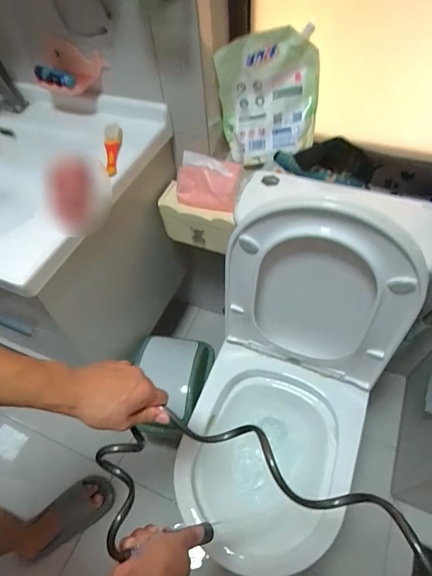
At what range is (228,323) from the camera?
90.4 centimetres

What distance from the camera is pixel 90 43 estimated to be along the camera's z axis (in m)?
0.745

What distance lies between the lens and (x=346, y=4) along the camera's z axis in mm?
935

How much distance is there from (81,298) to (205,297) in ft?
1.532

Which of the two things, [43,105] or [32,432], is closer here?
[43,105]

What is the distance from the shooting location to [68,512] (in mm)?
1050

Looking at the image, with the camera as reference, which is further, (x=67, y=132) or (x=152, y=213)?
(x=152, y=213)

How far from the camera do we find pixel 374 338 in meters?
0.727

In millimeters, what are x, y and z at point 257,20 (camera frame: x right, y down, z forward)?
(116, -743, 1010)

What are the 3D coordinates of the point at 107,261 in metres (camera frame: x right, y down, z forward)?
(-0.334, -0.082, 1.114)

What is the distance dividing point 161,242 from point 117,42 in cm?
50.8

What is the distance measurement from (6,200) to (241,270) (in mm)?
725

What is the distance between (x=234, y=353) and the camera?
938 mm

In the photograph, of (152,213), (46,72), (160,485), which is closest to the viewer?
(46,72)

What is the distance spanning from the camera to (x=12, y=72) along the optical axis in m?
0.898

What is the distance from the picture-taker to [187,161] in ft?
2.786

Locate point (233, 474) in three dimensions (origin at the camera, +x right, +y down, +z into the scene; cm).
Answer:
(4.5, 47.7, 93.3)

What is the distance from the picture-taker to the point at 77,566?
3.624ft

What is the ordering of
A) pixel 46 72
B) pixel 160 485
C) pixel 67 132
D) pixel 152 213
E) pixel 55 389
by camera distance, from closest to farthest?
1. pixel 55 389
2. pixel 46 72
3. pixel 67 132
4. pixel 152 213
5. pixel 160 485

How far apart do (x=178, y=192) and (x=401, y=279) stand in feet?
1.712

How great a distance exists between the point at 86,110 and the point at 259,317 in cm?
64.0

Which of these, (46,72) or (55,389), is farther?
(46,72)

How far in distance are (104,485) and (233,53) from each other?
1.213 m
